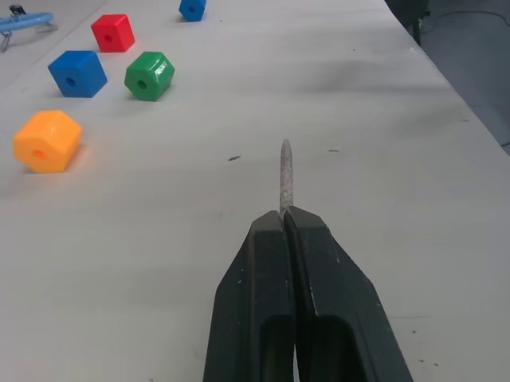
Looking through the camera, the green block near (149, 75) is about 24.2cm away.
The estimated width of the green block near (149, 75) is 3.9cm.
The real-world width of the blue block near (78, 75) is close to 4.0cm.
